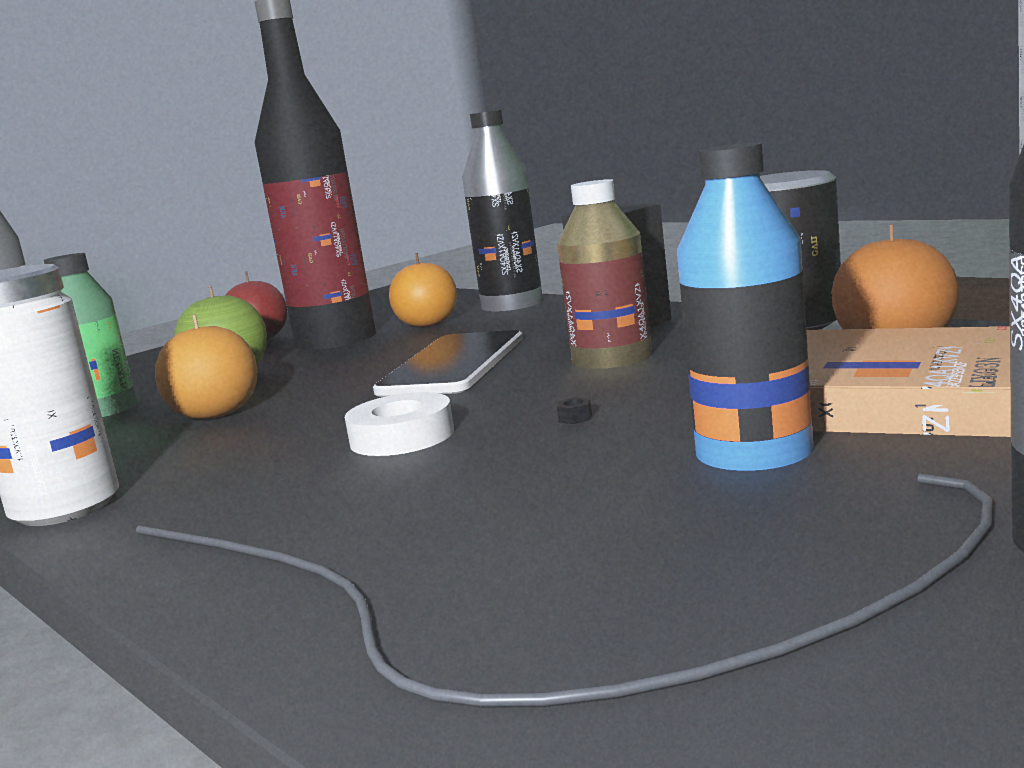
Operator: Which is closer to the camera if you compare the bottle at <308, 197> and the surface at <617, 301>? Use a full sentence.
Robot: Comparing the bottle at <308, 197> and the surface at <617, 301>, the smaller distance from the camera belongs to the surface at <617, 301>.
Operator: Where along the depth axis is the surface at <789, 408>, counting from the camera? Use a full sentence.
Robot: From the viewpoint of this photo, the surface at <789, 408> is 0.503 m away.
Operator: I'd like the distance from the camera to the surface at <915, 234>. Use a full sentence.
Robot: In camera coordinates, the surface at <915, 234> has a depth of 4.645 m.
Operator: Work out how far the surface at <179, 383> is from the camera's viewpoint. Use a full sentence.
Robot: From the lens, the surface at <179, 383> is about 0.712 m away.
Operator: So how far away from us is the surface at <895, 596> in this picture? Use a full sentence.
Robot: The depth of the surface at <895, 596> is 0.367 m.
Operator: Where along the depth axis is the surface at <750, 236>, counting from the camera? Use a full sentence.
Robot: The depth of the surface at <750, 236> is 0.482 m.
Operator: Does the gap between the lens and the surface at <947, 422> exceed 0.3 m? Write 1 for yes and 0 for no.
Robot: 1
